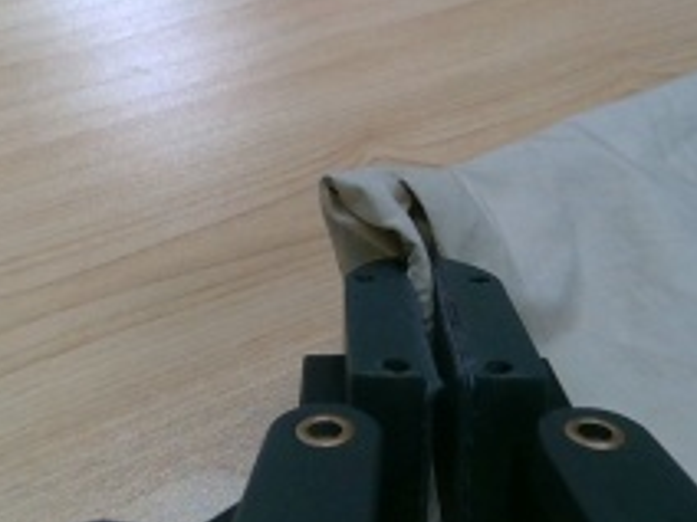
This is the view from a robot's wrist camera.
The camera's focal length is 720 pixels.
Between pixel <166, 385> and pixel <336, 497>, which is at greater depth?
pixel <166, 385>
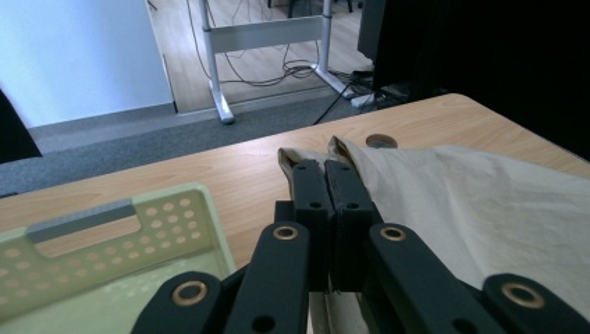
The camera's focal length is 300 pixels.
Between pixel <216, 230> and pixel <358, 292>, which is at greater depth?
pixel <216, 230>
